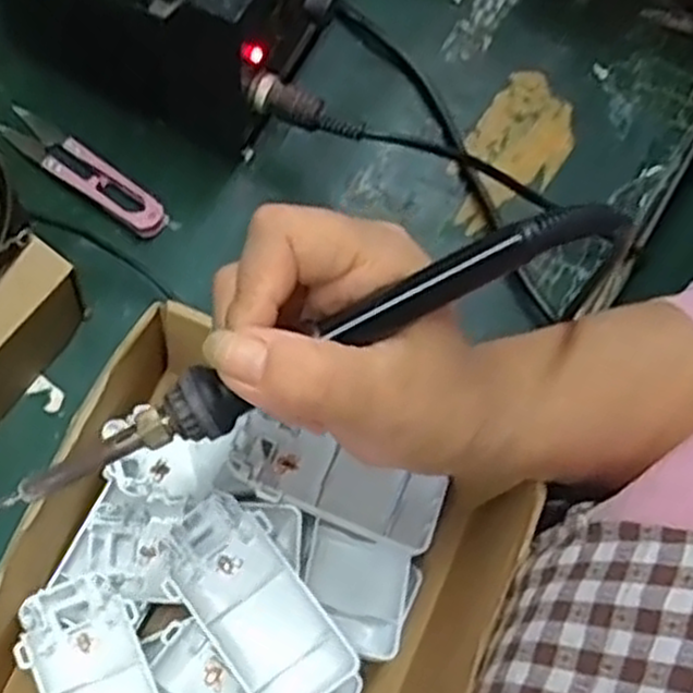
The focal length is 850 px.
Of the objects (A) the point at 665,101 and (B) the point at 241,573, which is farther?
(A) the point at 665,101

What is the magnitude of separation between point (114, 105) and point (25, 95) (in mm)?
48

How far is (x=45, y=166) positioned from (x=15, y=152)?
0.018m

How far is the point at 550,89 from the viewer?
0.511m

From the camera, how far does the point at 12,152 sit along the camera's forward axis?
0.448m

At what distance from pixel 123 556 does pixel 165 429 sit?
13.9 centimetres

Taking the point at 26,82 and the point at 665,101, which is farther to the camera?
the point at 665,101

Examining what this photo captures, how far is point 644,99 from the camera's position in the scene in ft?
1.700

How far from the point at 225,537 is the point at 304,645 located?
58mm

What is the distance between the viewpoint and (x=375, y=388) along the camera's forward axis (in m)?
0.259

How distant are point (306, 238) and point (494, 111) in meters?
0.275

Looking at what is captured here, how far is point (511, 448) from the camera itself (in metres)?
0.322

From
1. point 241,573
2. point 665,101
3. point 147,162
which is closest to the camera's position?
point 241,573

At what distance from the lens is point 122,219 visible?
0.440 meters

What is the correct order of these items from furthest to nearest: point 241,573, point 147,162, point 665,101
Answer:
point 665,101 > point 147,162 > point 241,573

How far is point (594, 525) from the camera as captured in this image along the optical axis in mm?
305

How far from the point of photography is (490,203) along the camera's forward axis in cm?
47.3

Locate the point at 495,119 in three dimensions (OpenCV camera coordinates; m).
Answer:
(0.075, -0.116, 0.499)

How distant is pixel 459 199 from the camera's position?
0.481 m

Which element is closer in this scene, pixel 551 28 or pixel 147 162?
pixel 147 162

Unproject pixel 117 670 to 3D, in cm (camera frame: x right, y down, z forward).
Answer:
(-9.4, 13.3, 32.3)

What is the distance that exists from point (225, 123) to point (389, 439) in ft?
0.812

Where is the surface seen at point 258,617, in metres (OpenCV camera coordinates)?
(-0.037, 0.114, 0.342)
